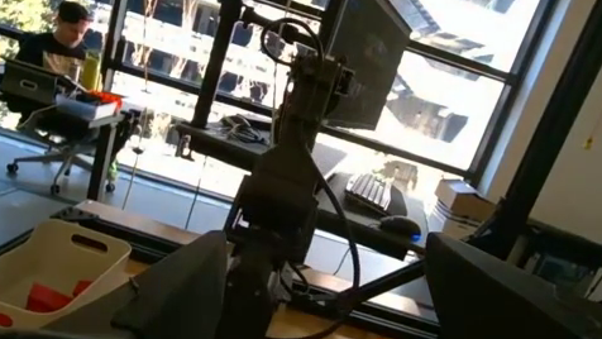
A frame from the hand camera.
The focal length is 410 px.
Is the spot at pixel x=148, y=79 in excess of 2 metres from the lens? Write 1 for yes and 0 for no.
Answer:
1
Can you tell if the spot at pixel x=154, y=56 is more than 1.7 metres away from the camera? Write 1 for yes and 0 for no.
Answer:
1
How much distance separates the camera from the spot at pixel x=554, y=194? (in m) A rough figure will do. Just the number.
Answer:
3.1
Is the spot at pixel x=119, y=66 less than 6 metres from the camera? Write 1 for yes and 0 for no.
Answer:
1
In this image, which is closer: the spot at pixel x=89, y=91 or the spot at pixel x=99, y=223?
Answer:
spot at pixel x=99, y=223
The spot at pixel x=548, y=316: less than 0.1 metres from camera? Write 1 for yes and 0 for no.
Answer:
1
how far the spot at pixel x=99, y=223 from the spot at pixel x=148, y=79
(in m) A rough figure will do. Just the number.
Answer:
2.8
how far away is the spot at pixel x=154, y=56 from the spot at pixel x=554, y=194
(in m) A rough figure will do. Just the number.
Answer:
3.3
